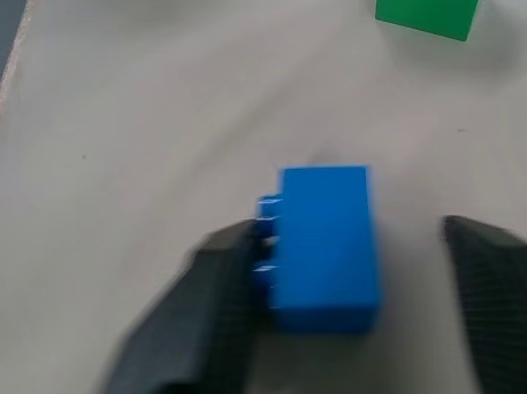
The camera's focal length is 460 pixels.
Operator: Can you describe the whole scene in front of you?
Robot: Your two dark, blurry gripper fingers reach in from the bottom and right, with a blue brick with studs on its left side between them. The surface below is pale and has a few small dark specks. Part of a green block shows near the top right, and a bit of the surface's edge is visible at the top left.
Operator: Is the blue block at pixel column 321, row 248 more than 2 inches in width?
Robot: No
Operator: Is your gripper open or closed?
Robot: Your gripper is open.
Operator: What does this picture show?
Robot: A blue toy brick sits between two dark gripper fingers above a pale surface, with part of a green block at the top edge.
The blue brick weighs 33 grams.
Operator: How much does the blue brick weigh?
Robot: The blue brick weighs 33 grams.
